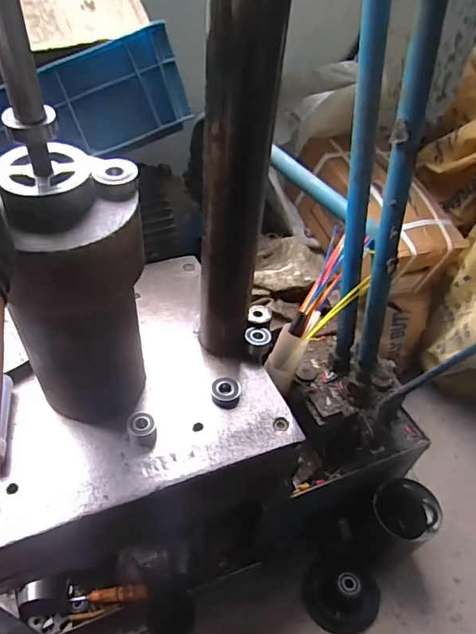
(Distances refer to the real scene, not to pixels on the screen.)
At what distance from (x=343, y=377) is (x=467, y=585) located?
0.55 m

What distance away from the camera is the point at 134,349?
1.859 ft

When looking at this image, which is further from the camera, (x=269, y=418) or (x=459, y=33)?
(x=459, y=33)

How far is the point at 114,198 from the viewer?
1.448 ft

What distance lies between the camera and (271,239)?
1.04m

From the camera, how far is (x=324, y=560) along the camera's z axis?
0.85 m

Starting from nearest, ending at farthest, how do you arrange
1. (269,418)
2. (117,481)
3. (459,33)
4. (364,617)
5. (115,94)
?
(117,481), (269,418), (115,94), (364,617), (459,33)

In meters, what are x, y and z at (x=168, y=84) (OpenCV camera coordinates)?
(-0.101, -0.306, 0.736)

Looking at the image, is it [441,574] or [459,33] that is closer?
[441,574]

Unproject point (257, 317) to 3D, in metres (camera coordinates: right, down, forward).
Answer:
(0.025, 0.009, 0.669)

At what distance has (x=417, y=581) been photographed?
868 millimetres

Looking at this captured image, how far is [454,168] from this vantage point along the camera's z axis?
117.6 cm

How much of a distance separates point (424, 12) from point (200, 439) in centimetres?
45.2

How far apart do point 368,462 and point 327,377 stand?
6.71 inches

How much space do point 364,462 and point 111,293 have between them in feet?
1.74

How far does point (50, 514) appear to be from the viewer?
483 millimetres

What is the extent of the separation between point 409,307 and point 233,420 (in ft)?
2.38

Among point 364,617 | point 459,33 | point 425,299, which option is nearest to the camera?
point 364,617

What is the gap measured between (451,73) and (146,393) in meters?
1.25

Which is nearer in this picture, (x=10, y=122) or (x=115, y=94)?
(x=10, y=122)

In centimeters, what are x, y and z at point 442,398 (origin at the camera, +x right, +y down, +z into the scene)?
(50.4, 21.7, 118.6)

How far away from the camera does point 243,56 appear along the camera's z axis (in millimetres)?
436

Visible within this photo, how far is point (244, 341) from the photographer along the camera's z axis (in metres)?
0.65
